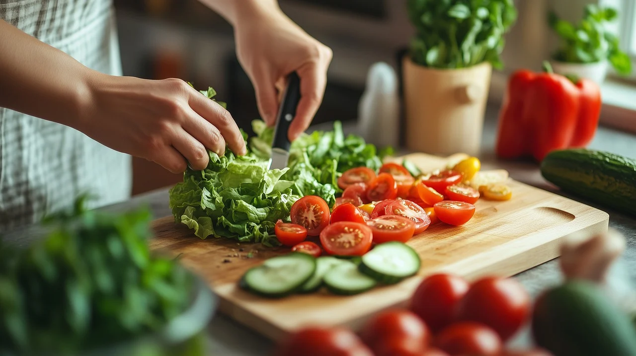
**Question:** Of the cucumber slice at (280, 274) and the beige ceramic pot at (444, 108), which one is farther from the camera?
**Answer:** The beige ceramic pot.

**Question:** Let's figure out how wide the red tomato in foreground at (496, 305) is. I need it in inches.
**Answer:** ~1.7 inches.

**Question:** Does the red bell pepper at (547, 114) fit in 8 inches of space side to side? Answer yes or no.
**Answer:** Yes.

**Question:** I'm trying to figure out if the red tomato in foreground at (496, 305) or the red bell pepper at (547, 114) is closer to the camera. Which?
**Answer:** The red tomato in foreground.

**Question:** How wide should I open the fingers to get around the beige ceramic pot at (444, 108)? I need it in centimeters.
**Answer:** ~8.6 centimeters.

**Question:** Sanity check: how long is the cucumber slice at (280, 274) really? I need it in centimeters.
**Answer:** ~5.3 centimeters.

